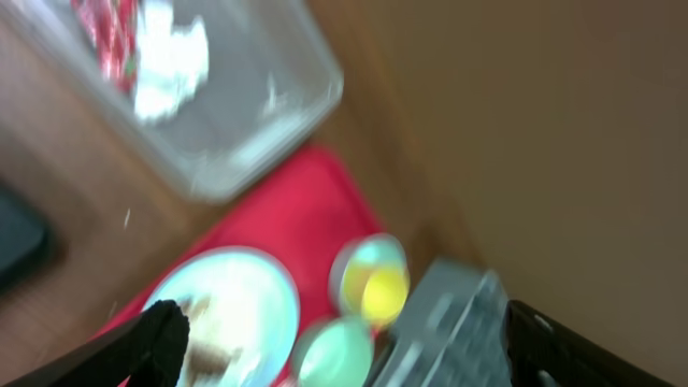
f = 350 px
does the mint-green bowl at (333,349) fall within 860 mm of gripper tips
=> yep
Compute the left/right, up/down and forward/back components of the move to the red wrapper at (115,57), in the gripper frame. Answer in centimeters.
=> left: 20.2 cm, then up: 4.7 cm, then forward: 25.6 cm
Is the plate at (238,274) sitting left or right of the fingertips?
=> left
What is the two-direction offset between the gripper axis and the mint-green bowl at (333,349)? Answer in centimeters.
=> left: 1.5 cm, then down: 34.4 cm
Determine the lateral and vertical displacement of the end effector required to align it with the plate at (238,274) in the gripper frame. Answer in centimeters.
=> left: 12.2 cm, then down: 18.8 cm
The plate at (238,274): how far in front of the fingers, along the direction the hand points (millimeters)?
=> 250 mm
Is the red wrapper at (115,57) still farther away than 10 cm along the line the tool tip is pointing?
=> yep
